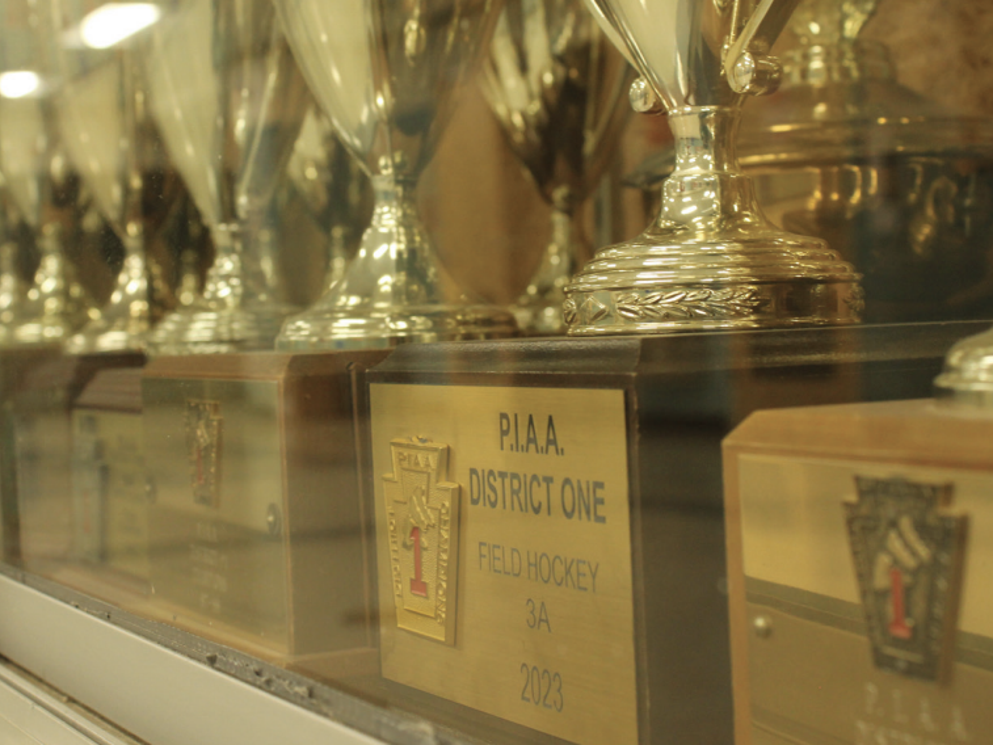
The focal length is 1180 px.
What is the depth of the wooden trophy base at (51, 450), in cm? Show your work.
Edges: (108, 352), (24, 563)
True span ≈ 17.2 cm
Apparent span = √((108 - 24)² + (563 - 352)²) = 227 px
Depth = focal length · true span / apparent span = 1180 · 17.2 / 227 = 89.4 cm
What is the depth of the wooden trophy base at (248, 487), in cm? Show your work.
Edges: (262, 351), (264, 652)
True span ≈ 14.2 cm
Apparent span = √((264 - 262)² + (652 - 351)²) = 301 px
Depth = focal length · true span / apparent span = 1180 · 14.2 / 301 = 55.7 cm
